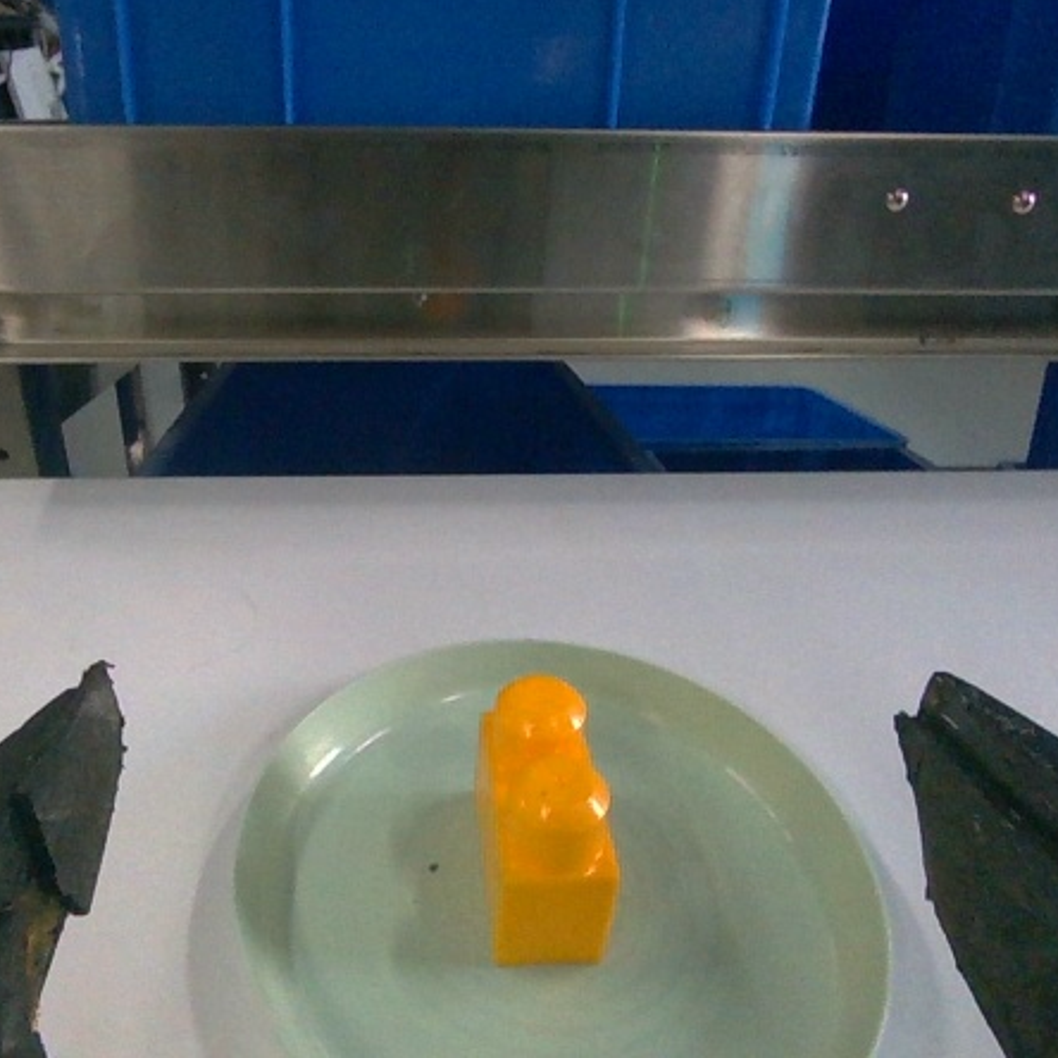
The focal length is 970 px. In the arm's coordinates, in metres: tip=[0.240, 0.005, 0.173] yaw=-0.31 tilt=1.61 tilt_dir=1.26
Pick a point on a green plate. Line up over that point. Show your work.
Green plate: at (761, 963)
Spot straight below the gripper: below the picture
Offset right in the picture ≈ 0.083 m
Offset up in the picture ≈ 0.095 m
Picture right, in the arm's axes = (cos(yaw), sin(yaw)) = (cos(-0.31), sin(-0.31)) = (0.952, -0.305)
Picture up, in the arm's axes = (-sin(yaw), cos(yaw)) = (0.305, 0.952)
Move = offset right · picture right + offset up · picture up = 0.083 · (0.952, -0.305) + 0.095 · (0.305, 0.952) = (0.108, 0.065) m
New position = tip + move = (0.240, 0.005) + (0.108, 0.065) = (0.348, 0.070) m
Length of the move = √(0.108² + 0.065²) = 0.126 m
Lined up before moving (within 0.02 m)? 0.126 ≥ 0.02, so no
